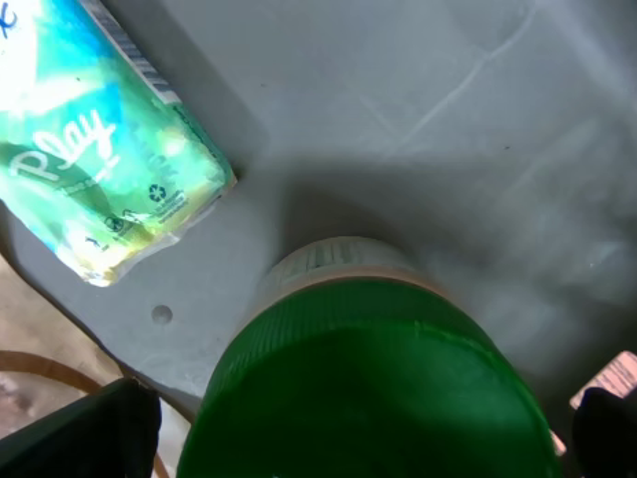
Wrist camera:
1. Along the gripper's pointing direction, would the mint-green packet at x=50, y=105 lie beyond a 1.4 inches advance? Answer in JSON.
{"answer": true}
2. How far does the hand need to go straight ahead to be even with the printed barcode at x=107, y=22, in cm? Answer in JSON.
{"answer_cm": 6.6}
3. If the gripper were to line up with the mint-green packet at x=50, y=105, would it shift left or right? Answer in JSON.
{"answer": "left"}
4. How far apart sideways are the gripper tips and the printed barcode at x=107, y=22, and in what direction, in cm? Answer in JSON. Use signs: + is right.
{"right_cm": -6.9}
